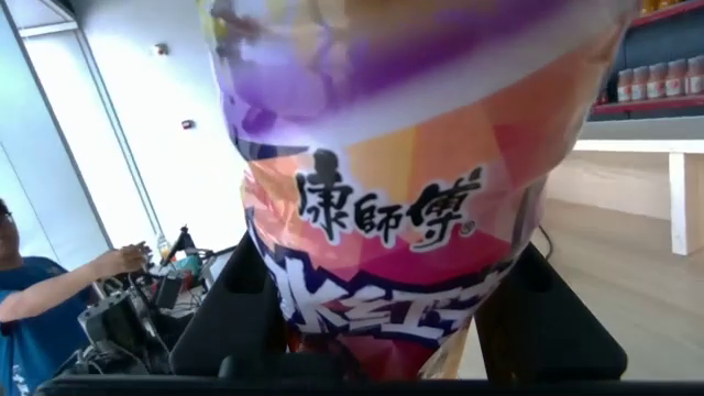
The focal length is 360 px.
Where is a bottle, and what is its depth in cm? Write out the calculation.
Location: (678, 65)
Edges: (673, 95), (678, 59)
Apparent span = sqrt((678 - 673)^2 + (95 - 59)^2) = 36 px
Physical span ≈ 15.6 cm
Depth = focal length * physical span / apparent span = 360 * 15.6 / 36 = 156.0 cm
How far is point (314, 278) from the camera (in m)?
0.067
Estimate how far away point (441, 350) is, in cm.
8.1
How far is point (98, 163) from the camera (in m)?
2.977
